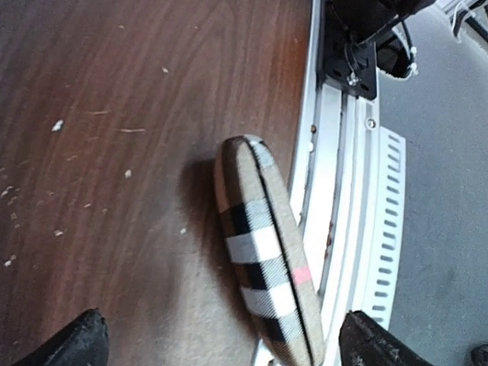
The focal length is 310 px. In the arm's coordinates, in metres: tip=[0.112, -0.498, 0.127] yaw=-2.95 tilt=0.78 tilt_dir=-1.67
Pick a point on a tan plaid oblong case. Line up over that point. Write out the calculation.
Tan plaid oblong case: at (268, 254)
Where the gripper would land: (179, 298)
Gap right in the image ≈ 0.039 m
Gap up in the image ≈ 0.029 m
Image right, in the arm's axes = (cos(yaw), sin(yaw)) = (cos(-2.95), sin(-2.95)) = (-0.982, -0.190)
Image up, in the arm's axes = (-sin(yaw), cos(yaw)) = (0.190, -0.982)
Move = gap right × image right + gap up × image up = 0.039 × (-0.982, -0.190) + 0.029 × (0.190, -0.982) = (-0.033, -0.036) m
New position = tip + move = (0.112, -0.498) + (-0.033, -0.036) = (0.079, -0.534) m
Distance to move = √((-0.033)² + (-0.036)²) = 0.049 m
Lined up already (within 0.02 m)? 0.049 ≥ 0.02, so no
